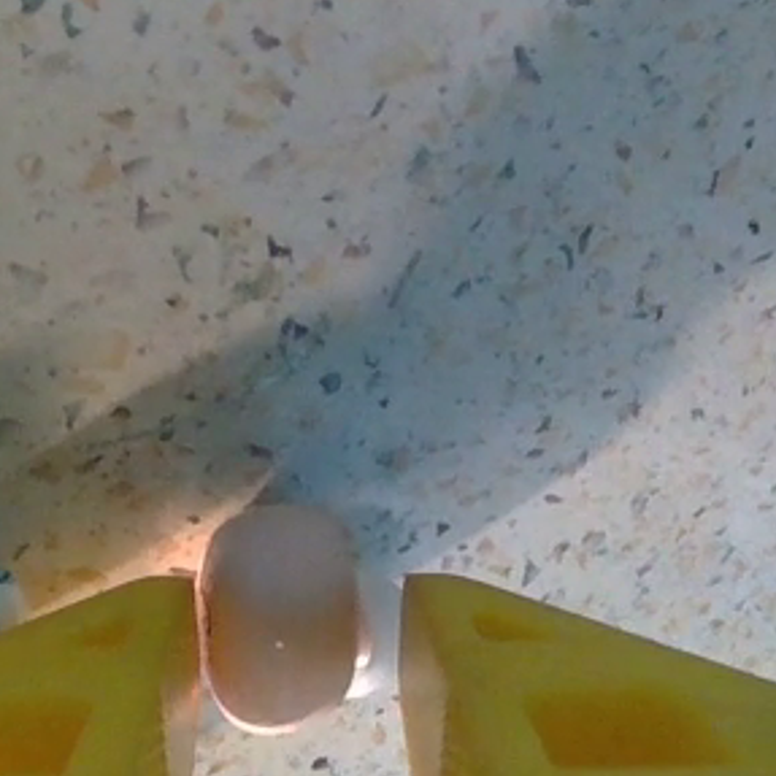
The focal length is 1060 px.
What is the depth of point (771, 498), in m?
0.141
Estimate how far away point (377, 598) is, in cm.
11.1
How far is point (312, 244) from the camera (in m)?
0.090
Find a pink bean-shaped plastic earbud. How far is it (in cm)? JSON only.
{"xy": [279, 617], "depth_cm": 9.0}
